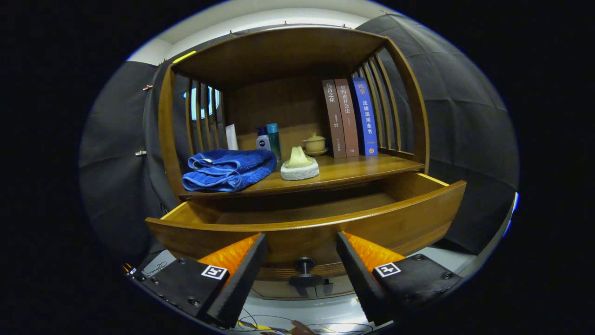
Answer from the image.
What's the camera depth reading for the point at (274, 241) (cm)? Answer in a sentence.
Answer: Measured from the camera, the point at (274, 241) is 13.6 centimetres away.
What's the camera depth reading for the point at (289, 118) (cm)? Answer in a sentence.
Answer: Measured from the camera, the point at (289, 118) is 54.3 centimetres away.
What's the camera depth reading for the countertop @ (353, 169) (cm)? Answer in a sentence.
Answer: Measured from the camera, the countertop @ (353, 169) is 29.1 centimetres away.
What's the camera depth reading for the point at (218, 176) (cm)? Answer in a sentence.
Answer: Measured from the camera, the point at (218, 176) is 25.8 centimetres away.
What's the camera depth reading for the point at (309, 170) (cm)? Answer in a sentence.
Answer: Measured from the camera, the point at (309, 170) is 27.0 centimetres away.
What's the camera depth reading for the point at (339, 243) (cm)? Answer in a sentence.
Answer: Measured from the camera, the point at (339, 243) is 12.6 centimetres away.
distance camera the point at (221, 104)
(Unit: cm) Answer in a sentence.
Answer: Along the camera's viewing axis, the point at (221, 104) is 47.8 centimetres out.
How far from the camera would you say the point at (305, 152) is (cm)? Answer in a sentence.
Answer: The camera is separated from the point at (305, 152) by 51.3 centimetres.
